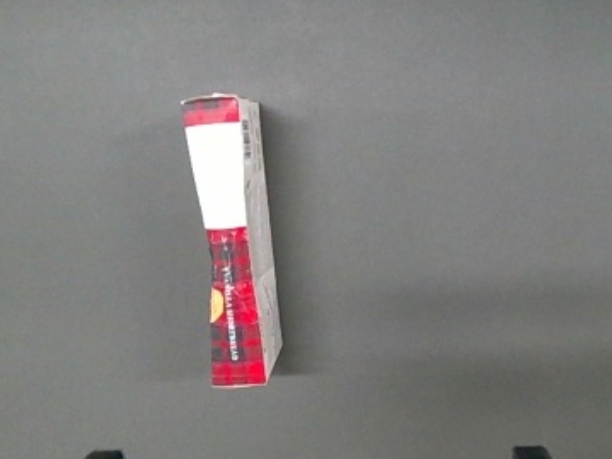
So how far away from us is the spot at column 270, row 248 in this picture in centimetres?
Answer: 55.7 centimetres
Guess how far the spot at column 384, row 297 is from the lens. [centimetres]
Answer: 53.7 centimetres
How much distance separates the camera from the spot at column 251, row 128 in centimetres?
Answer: 47.4 centimetres
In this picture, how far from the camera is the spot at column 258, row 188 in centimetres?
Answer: 51.0 centimetres
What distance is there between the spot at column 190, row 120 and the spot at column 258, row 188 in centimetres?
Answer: 7.3 centimetres
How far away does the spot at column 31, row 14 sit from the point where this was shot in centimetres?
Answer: 52.2 centimetres
